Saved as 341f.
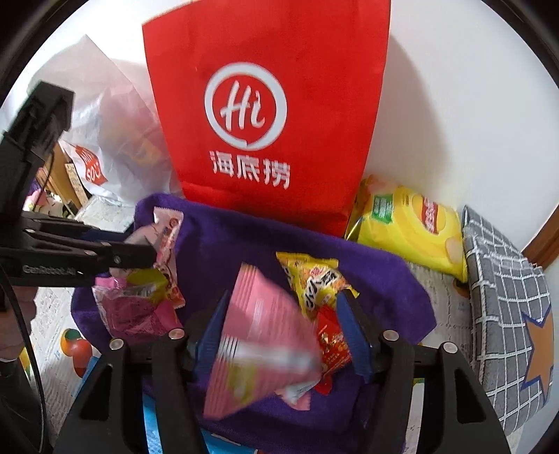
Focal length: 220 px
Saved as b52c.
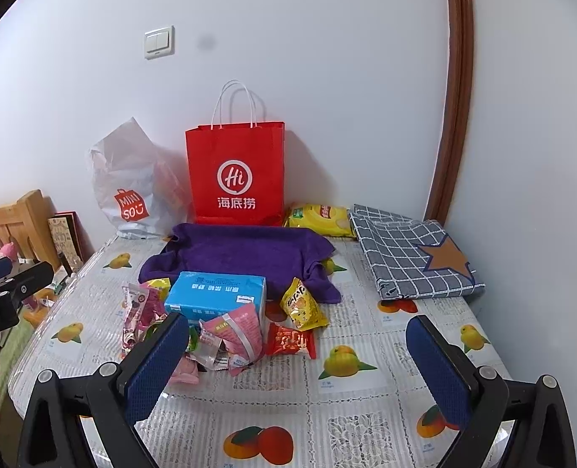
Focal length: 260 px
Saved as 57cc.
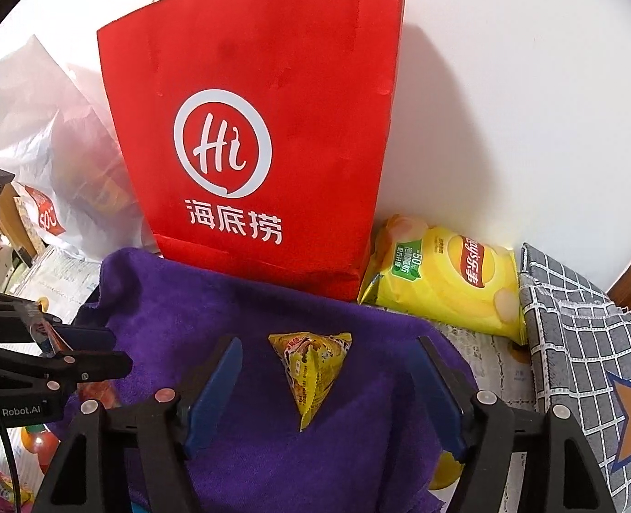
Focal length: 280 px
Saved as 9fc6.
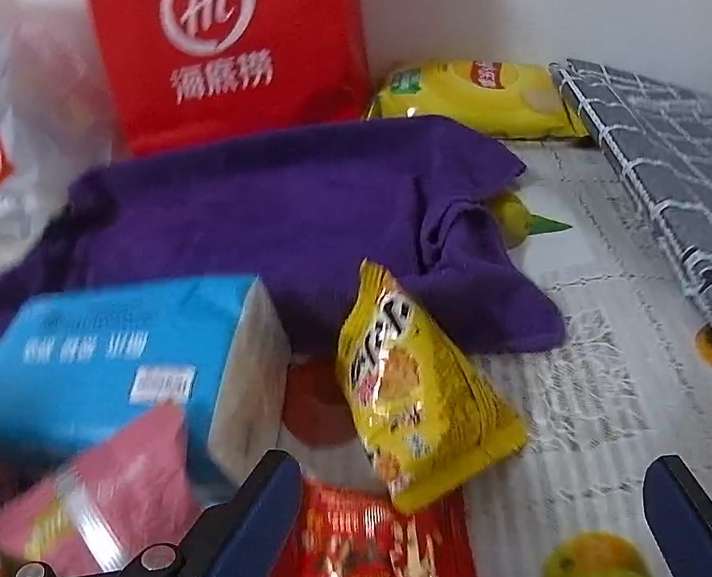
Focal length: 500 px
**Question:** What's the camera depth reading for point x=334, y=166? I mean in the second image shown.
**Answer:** 677 mm

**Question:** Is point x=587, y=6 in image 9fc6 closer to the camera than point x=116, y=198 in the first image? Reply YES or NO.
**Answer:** NO

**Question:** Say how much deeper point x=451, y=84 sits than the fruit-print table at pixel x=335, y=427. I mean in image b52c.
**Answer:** 260 mm

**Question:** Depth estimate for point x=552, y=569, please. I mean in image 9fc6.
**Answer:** 142 mm

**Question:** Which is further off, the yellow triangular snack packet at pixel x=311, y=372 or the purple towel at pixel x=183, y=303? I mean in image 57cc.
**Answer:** the purple towel

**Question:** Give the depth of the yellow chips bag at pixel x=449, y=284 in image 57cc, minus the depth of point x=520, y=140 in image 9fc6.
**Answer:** -148 mm

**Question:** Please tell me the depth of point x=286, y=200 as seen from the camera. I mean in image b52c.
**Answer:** 728 mm

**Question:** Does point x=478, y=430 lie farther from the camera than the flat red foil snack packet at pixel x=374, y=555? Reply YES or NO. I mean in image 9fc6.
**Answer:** YES

